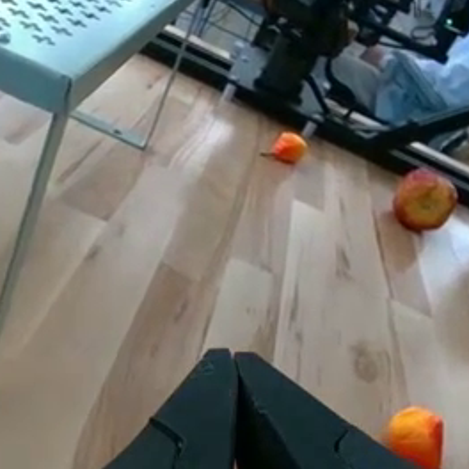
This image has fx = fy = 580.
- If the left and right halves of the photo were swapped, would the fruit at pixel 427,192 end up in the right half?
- no
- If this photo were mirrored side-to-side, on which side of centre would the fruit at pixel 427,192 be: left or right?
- left
